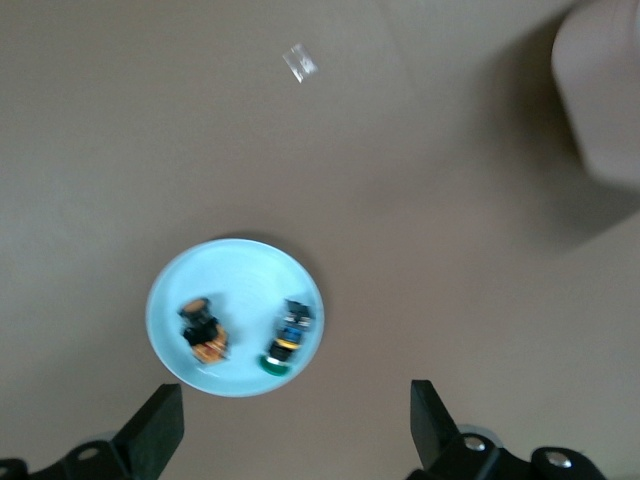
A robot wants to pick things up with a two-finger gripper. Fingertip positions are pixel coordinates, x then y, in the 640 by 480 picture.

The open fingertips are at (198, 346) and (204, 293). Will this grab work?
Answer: No

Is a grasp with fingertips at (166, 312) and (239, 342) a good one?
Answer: Yes

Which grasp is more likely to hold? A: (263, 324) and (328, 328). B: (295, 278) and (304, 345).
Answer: A

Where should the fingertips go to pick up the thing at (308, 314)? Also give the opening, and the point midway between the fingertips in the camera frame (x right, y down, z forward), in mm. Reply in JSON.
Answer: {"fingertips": [[265, 322], [326, 331]], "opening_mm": 71, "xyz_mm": [-30, 93, 439]}

